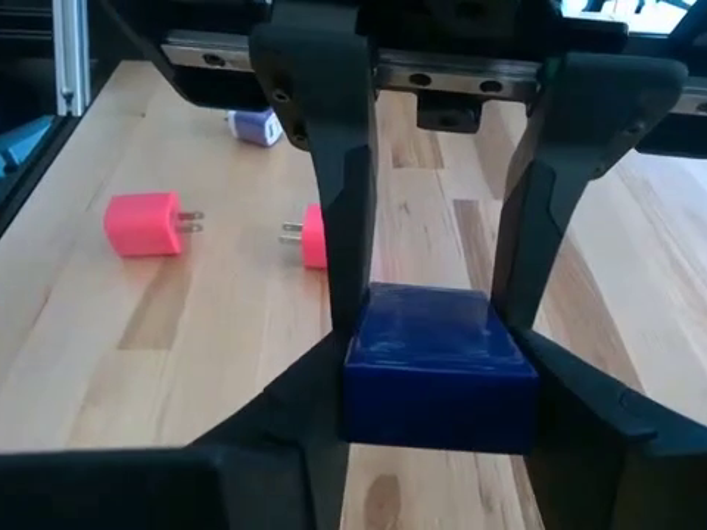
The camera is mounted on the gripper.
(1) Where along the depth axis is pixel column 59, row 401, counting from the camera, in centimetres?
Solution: About 26.4 centimetres
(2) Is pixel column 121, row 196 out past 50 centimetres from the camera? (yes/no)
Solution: No
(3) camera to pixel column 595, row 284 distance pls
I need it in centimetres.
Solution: About 31.5 centimetres
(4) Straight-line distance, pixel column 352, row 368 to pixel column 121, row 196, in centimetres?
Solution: About 28.8 centimetres
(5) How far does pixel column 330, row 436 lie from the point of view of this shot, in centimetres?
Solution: About 7.5 centimetres
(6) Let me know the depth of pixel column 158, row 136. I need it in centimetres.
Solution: About 42.9 centimetres
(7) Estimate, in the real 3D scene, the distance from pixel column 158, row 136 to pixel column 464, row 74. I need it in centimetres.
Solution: About 36.5 centimetres
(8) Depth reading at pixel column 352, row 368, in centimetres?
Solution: About 8.5 centimetres
